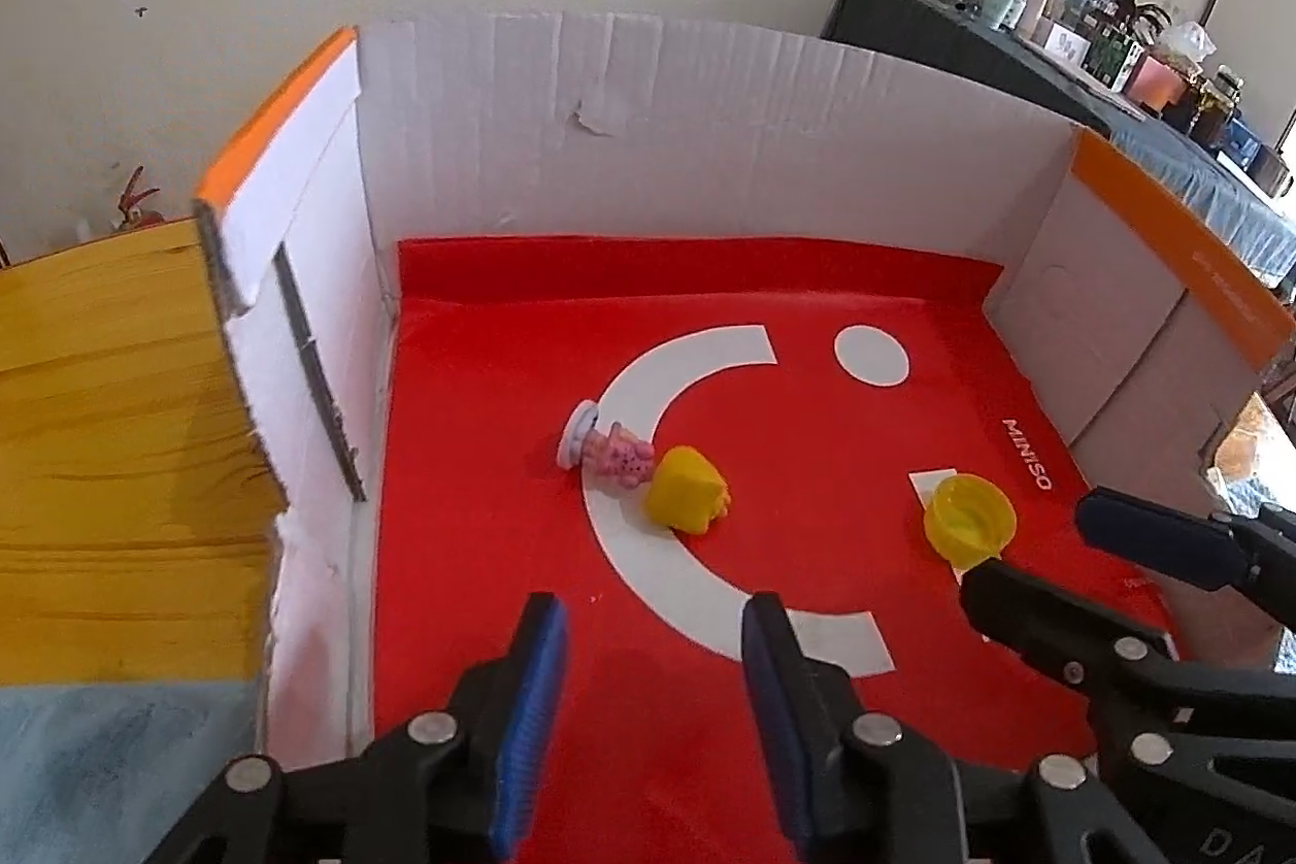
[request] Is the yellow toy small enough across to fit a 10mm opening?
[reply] No.
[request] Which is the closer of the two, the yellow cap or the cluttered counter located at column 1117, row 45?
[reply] The yellow cap.
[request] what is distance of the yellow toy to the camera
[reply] 170mm.
